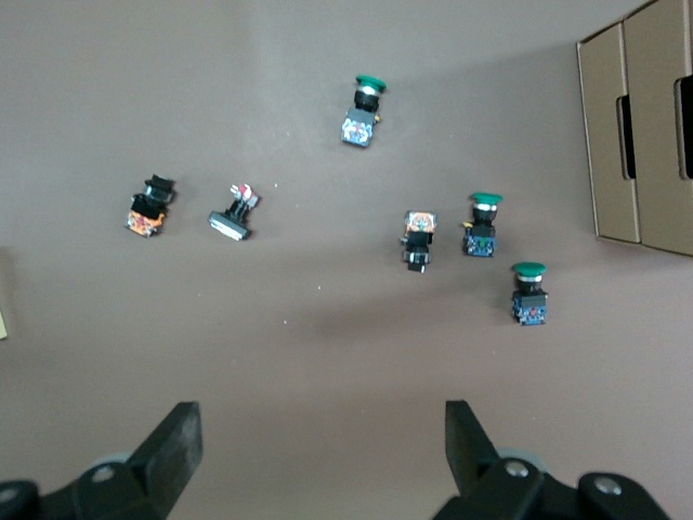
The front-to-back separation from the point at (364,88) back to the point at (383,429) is 113 mm.
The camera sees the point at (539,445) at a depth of 603 mm.
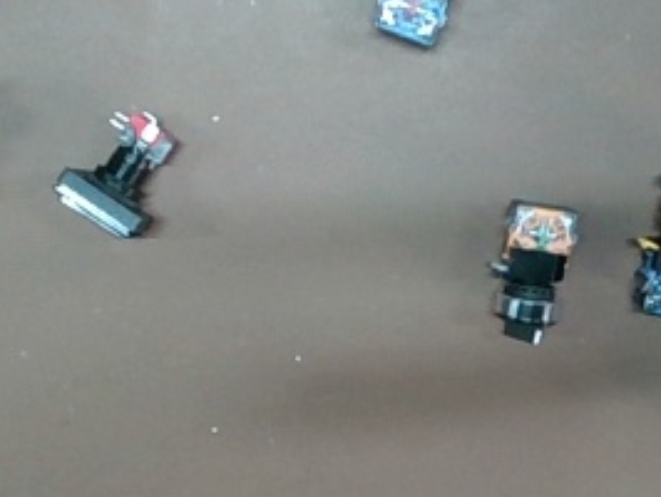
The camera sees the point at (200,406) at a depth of 574 mm.
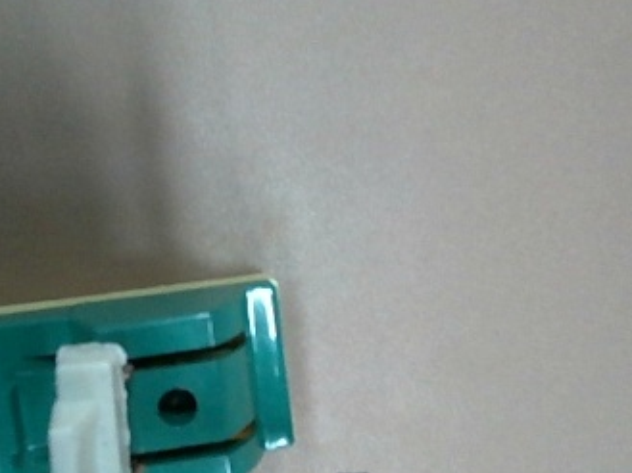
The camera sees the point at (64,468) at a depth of 130 mm.
